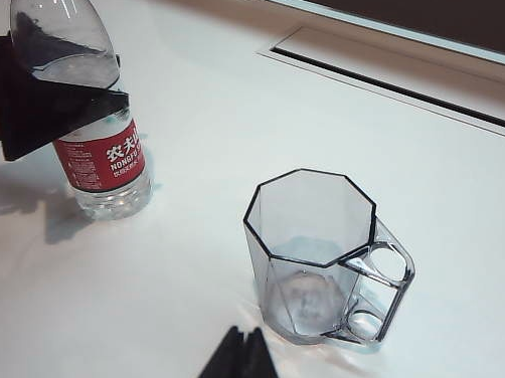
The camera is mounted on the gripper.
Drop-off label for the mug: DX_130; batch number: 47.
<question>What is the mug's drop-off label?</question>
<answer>The mug's drop-off label is DX_130.</answer>
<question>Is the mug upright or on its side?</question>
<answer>Upright.</answer>
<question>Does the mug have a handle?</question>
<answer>Yes, it does.</answer>
<question>Quick one: depth of the mug seen at (310, 250)? Round it.</question>
<answer>13 inches</answer>
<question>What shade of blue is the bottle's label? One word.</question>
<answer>Red</answer>
